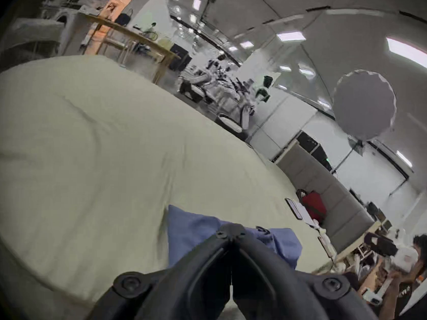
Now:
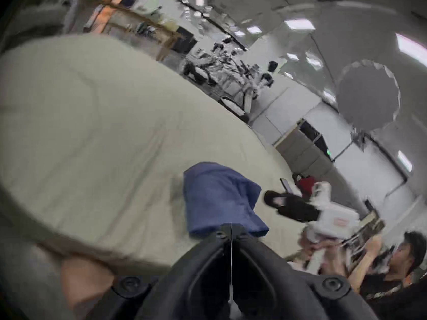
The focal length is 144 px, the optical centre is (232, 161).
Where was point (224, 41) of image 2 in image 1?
[218, 58]
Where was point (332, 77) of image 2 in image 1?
[325, 85]
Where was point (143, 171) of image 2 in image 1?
[159, 221]
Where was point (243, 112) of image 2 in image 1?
[241, 128]
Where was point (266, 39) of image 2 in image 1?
[259, 53]
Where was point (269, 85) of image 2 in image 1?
[265, 100]
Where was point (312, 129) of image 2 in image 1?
[310, 139]
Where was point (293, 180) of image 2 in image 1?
[297, 198]
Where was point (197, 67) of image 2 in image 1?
[193, 85]
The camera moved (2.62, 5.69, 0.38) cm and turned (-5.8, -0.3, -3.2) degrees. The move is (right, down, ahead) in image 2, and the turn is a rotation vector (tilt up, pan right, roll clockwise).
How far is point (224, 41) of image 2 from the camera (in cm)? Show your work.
Match in image 1: (218, 58)
Lens distortion: too large to triangulate
Depth by eye: about 287.1 cm
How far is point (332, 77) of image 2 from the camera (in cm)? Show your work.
Match in image 1: (325, 85)
Lens distortion: too large to triangulate
Depth by eye: about 608.2 cm
